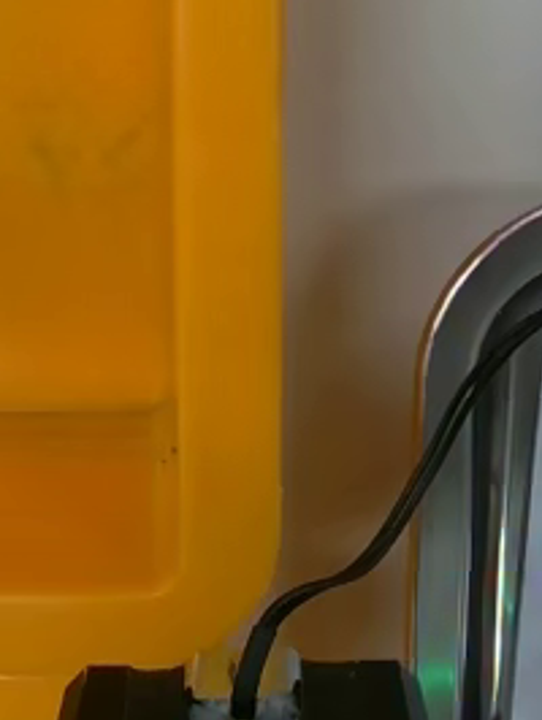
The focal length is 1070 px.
Q1. Between pixel (25, 115) and pixel (193, 163), which is further from where the shot was taken?
A1. pixel (25, 115)

Q2. Between pixel (101, 125) and pixel (245, 198), which is further from where the shot was taken?
A2. pixel (101, 125)

Q3. Between pixel (331, 231) and pixel (239, 244), which is further from where the shot was taken?
A3. pixel (331, 231)

Q4. What distance separates pixel (418, 315) from the camera?
A4. 9.5 inches

Q5. Report the point-to-point distance between pixel (331, 231) and pixel (418, 315).
A5. 1.1 inches

